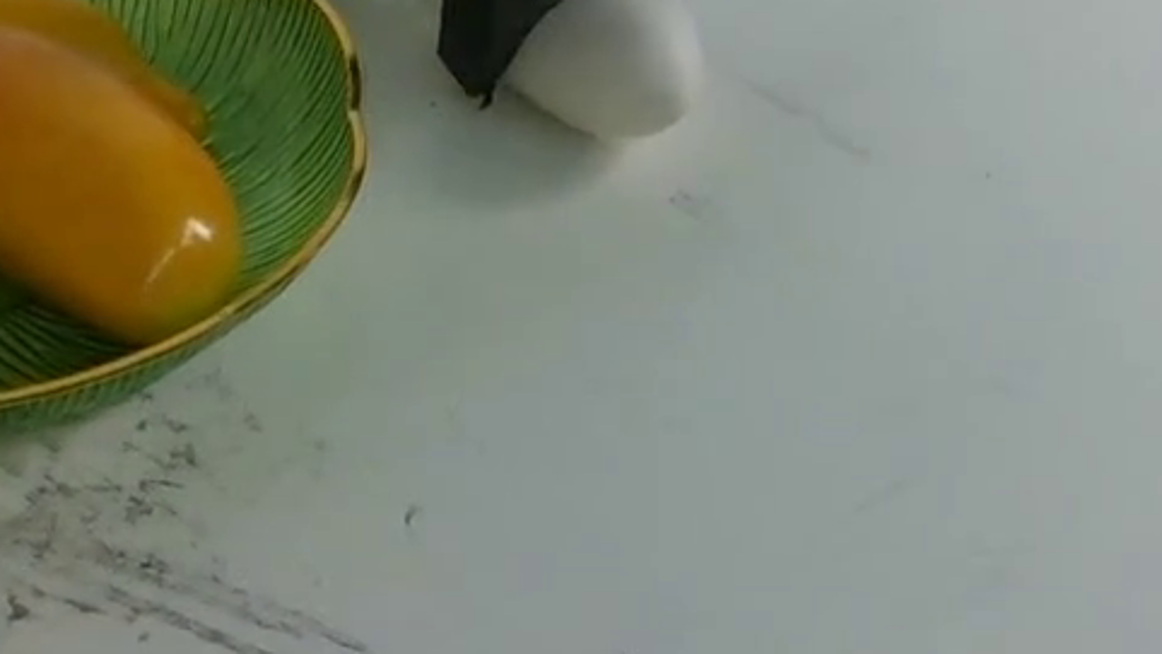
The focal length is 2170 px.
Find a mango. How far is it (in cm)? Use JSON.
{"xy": [59, 177], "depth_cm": 56.0}
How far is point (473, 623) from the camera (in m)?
0.55
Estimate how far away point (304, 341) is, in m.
0.61
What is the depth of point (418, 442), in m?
0.59
